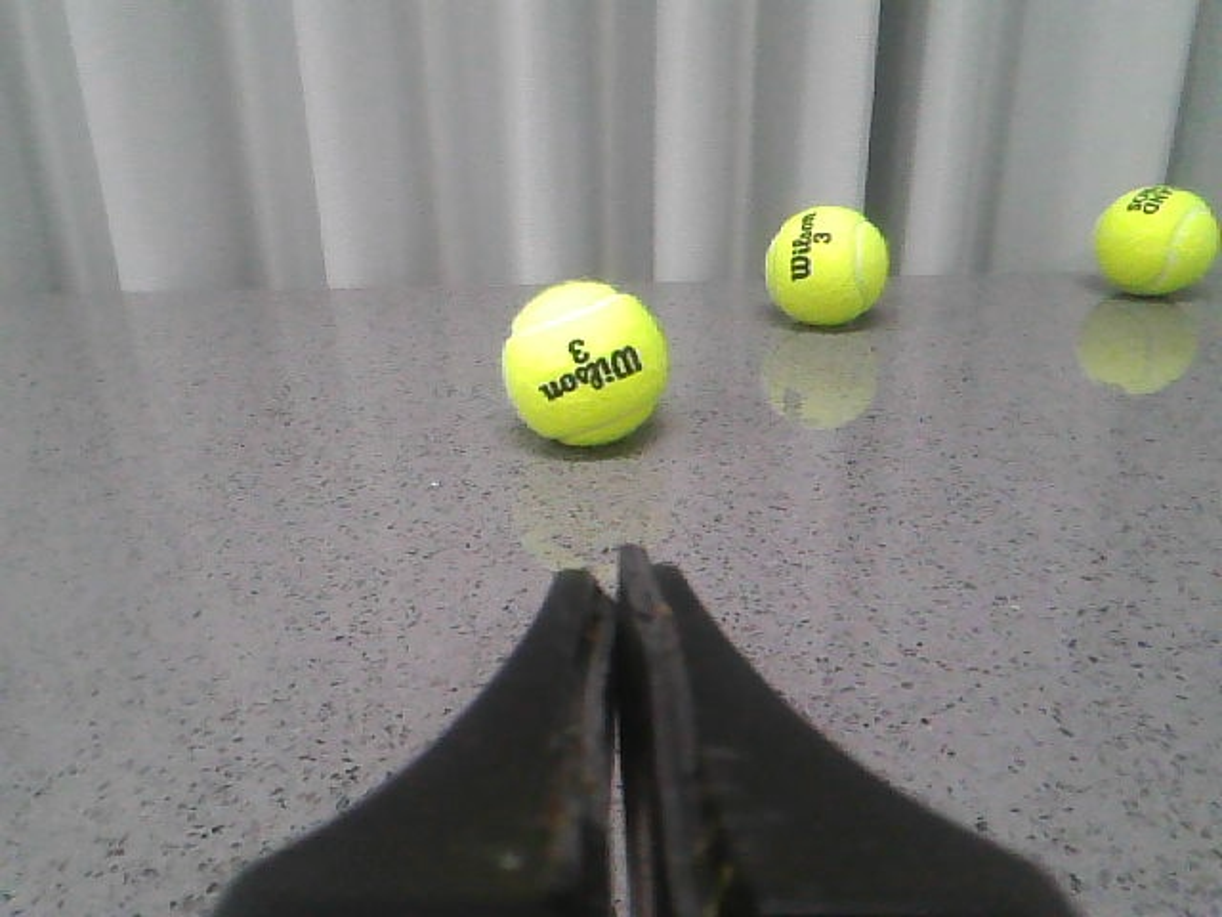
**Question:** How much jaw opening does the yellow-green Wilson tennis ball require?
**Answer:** About 6.3 cm.

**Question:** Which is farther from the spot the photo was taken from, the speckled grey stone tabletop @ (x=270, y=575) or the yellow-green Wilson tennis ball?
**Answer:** The yellow-green Wilson tennis ball.

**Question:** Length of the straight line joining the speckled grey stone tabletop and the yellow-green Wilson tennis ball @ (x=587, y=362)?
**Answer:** About 12.7 cm.

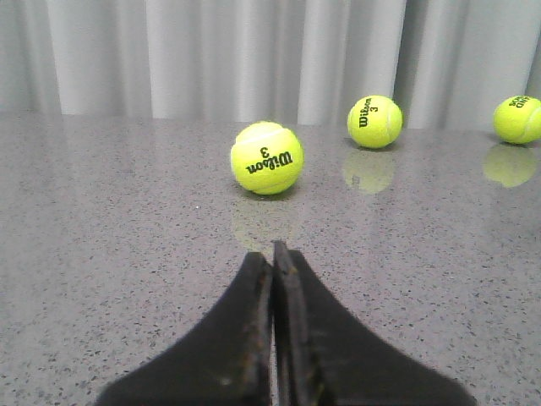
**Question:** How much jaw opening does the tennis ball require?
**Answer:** About 6.2 cm.

